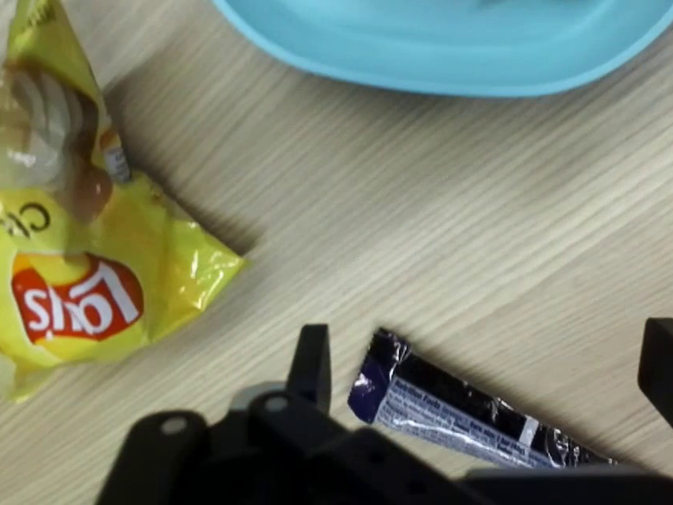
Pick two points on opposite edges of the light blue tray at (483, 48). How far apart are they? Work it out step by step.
Real span ≈ 13.4 cm
Edges: (261, 48), (644, 48)
Apparent span = 644 - 261 = 383 px
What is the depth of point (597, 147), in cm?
24.3
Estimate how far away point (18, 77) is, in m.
0.184
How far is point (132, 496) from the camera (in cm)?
8.7
